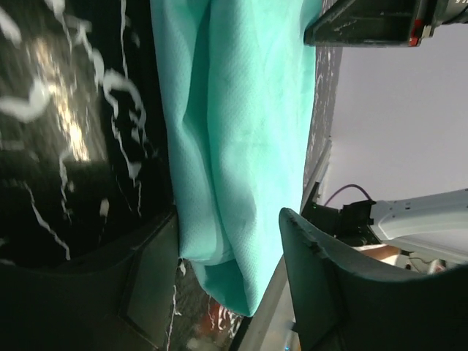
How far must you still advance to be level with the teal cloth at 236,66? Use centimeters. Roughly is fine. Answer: 4 cm
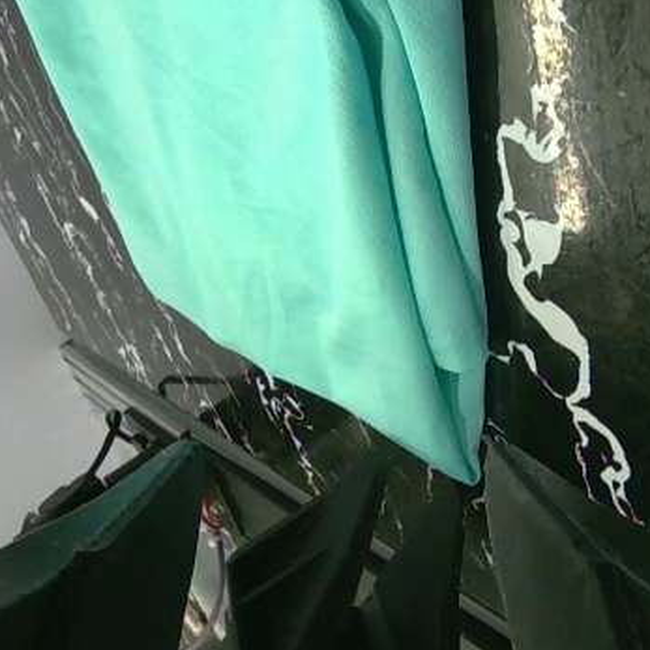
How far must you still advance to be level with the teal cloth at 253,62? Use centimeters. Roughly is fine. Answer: 13 cm
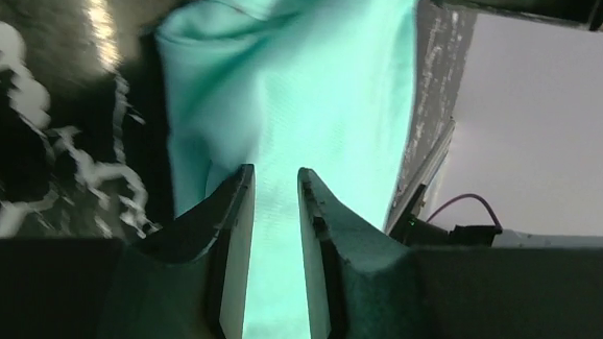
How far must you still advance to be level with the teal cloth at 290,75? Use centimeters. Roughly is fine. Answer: 4 cm
